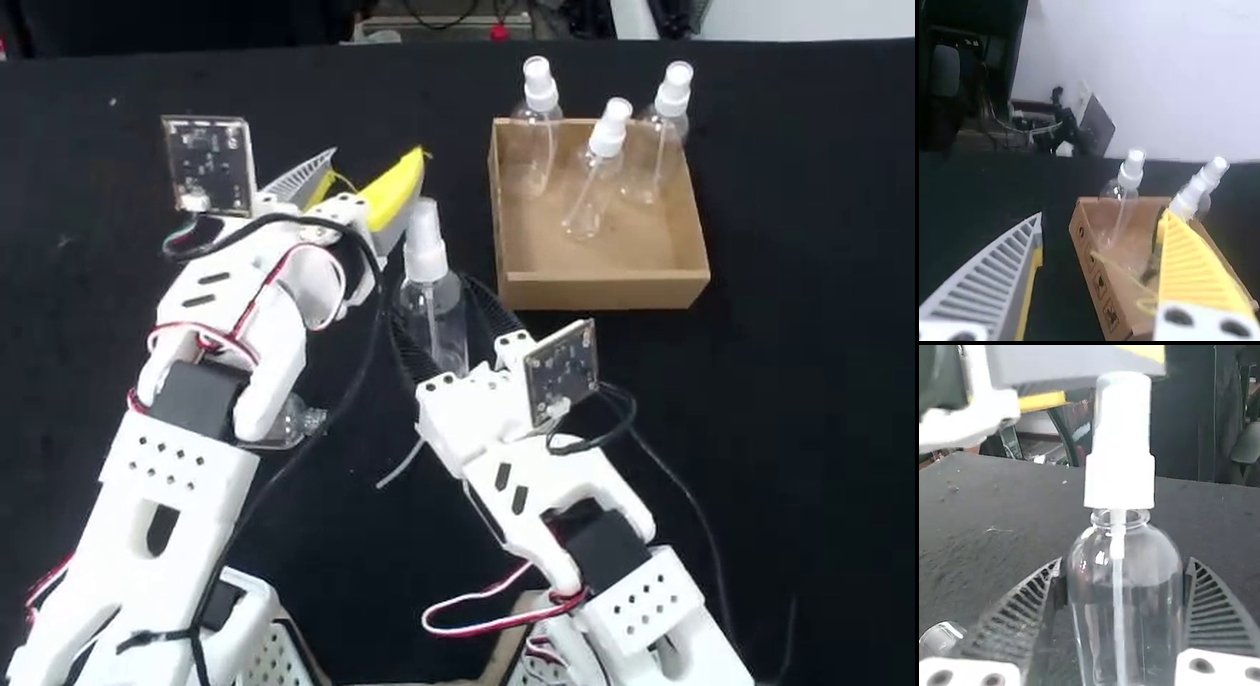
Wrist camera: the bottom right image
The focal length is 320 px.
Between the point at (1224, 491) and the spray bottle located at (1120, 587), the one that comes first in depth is the spray bottle located at (1120, 587).
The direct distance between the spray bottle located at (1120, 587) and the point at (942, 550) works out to 37 cm.
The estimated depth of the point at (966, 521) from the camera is 47 cm.
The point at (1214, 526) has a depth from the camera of 37 cm.
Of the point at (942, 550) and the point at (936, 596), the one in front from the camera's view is the point at (936, 596).
